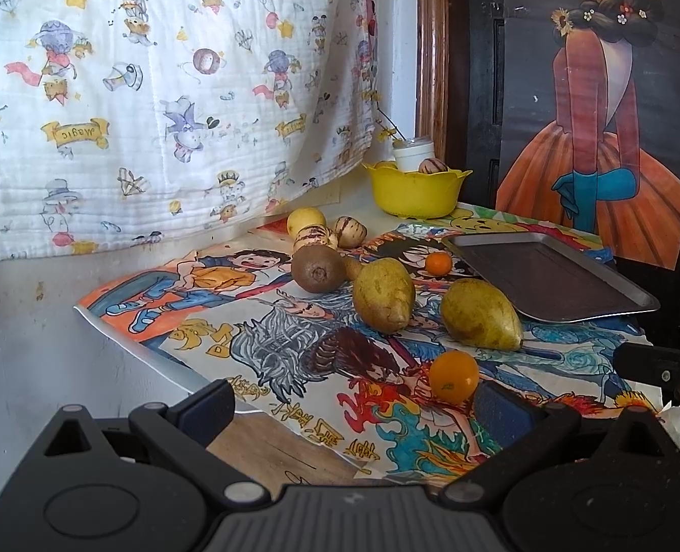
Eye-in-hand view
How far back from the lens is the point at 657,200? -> ~756 mm
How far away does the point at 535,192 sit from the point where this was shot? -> ~945 mm
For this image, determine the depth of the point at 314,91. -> ~538 mm
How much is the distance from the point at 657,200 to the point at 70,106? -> ~1246 mm
